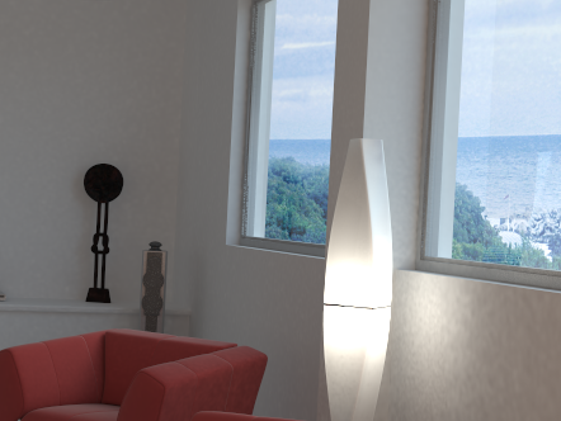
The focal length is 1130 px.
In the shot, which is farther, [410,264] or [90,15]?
[90,15]

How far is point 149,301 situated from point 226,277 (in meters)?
0.78

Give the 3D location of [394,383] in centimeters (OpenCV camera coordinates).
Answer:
(53, 82, 538)

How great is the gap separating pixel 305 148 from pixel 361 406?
2.45 metres

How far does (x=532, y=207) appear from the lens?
180 inches

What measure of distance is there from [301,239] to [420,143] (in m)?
1.70

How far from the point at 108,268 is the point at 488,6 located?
16.7 feet

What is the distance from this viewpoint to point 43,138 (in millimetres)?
9097

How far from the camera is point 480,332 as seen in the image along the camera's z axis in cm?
465

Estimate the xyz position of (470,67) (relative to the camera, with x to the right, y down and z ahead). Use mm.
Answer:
(838, -635, 5112)

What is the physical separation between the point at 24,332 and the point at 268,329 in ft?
7.65

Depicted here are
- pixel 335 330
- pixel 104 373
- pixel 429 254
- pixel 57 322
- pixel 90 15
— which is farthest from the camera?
pixel 90 15

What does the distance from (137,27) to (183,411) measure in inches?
189

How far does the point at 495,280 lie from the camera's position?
4765 mm

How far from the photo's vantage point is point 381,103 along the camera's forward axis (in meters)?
5.39

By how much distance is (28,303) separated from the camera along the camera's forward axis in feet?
28.0

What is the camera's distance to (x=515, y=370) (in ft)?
14.4

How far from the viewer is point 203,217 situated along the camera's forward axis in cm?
865

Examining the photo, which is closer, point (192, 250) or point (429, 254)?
point (429, 254)

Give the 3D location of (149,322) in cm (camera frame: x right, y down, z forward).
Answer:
(-99, 85, 847)

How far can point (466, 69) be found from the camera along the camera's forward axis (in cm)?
515

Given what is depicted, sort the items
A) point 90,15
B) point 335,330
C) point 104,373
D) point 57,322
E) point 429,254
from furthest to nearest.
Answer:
point 90,15 → point 57,322 → point 104,373 → point 429,254 → point 335,330

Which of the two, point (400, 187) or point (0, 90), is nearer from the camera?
point (400, 187)
